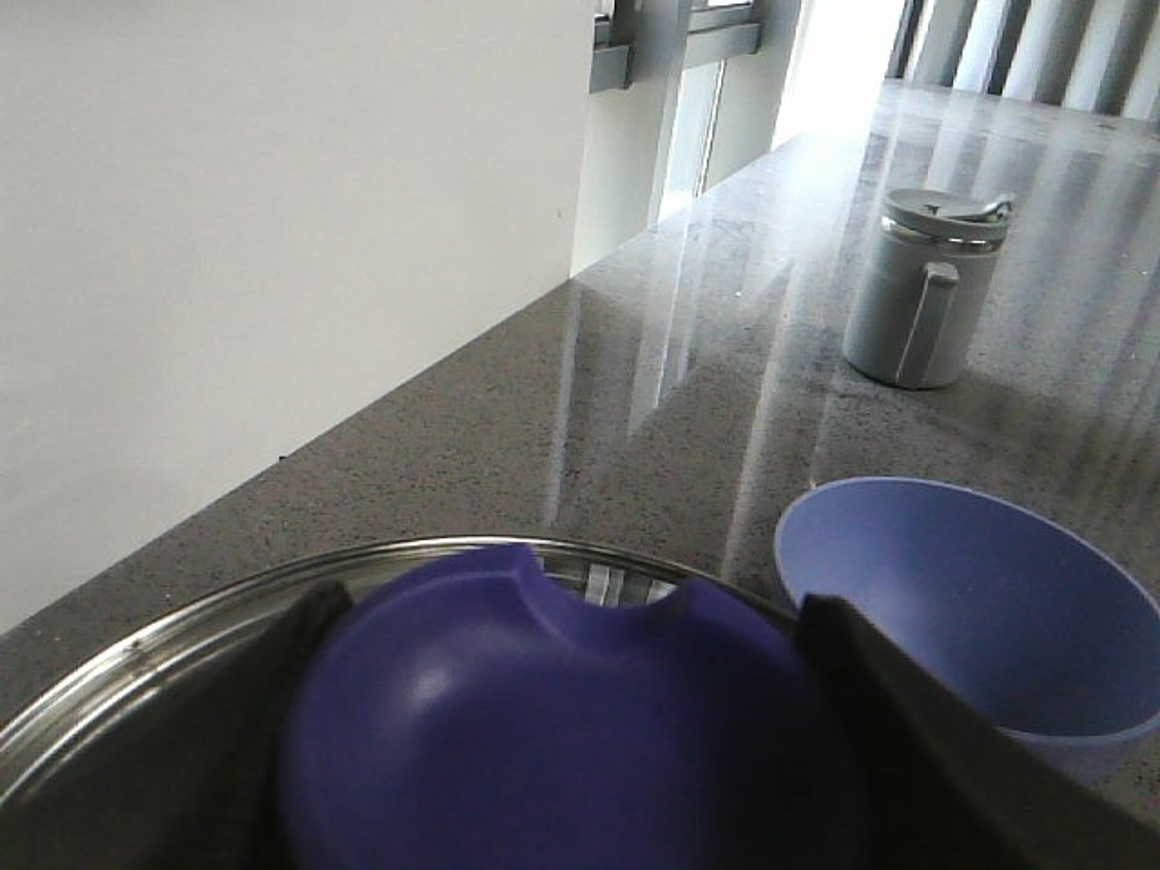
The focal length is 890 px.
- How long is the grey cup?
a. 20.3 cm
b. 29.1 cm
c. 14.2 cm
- c
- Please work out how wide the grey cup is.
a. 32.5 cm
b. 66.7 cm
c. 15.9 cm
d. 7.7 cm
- d
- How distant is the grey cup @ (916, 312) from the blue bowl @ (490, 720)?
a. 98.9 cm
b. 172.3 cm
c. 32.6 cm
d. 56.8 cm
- d
